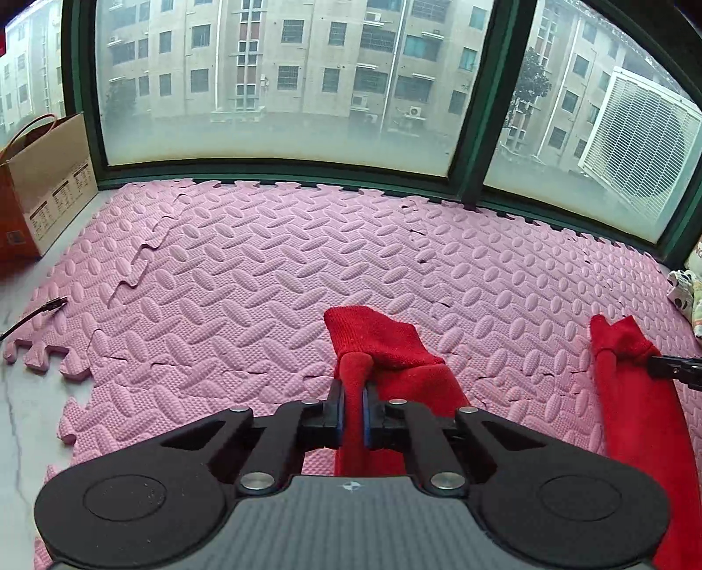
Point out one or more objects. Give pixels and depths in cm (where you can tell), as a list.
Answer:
- pink foam puzzle mat (271, 263): 28.6 cm
- green-framed window (281, 166)
- cardboard box (48, 175)
- black cable (35, 313)

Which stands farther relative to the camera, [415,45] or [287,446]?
[415,45]

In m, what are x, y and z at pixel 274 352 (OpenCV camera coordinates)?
(-0.054, 0.030, 0.222)

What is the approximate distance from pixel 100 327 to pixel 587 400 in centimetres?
42.2

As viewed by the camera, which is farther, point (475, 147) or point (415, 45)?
point (475, 147)

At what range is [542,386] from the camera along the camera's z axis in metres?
0.232

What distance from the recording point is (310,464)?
0.568ft

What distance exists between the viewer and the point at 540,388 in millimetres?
230

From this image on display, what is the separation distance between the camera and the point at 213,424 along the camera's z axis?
0.273 ft

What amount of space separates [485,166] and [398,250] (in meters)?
0.217

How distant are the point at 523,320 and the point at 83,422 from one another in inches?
14.82

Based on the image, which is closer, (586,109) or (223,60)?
(223,60)

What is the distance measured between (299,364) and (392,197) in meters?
0.281

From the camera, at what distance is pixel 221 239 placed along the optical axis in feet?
0.985

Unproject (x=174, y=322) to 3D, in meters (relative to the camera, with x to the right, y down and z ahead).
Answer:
(-0.138, 0.011, 0.226)

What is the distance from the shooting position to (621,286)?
1.217ft

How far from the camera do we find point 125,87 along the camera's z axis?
0.308 metres

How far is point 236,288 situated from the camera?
0.853ft
